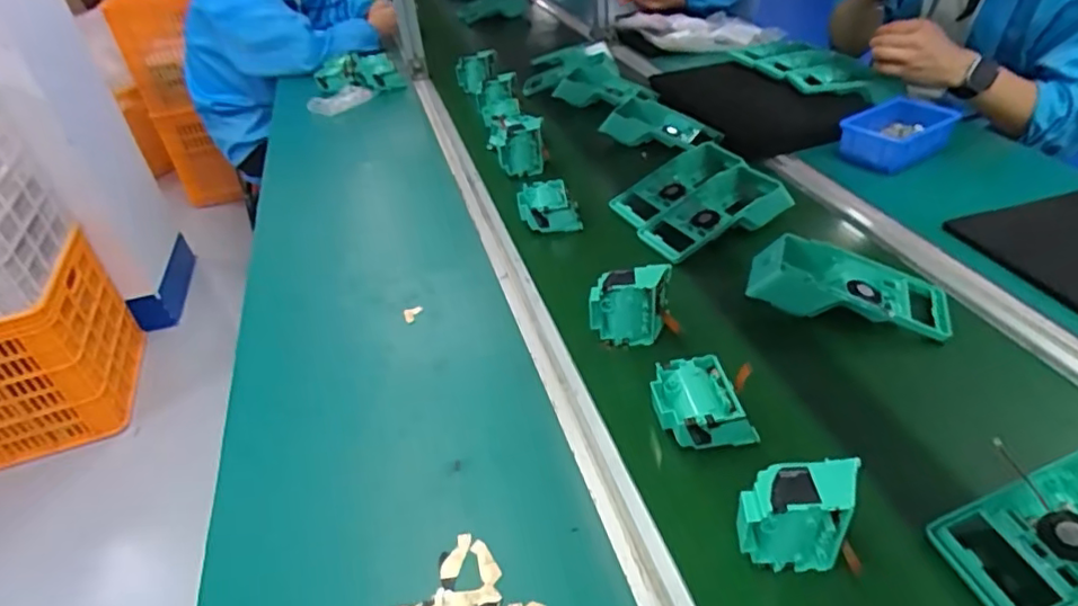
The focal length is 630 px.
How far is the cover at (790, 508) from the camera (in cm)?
43.3
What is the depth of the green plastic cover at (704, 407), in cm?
54.3
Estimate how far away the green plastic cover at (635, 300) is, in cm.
63.3
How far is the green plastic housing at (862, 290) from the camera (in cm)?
65.6
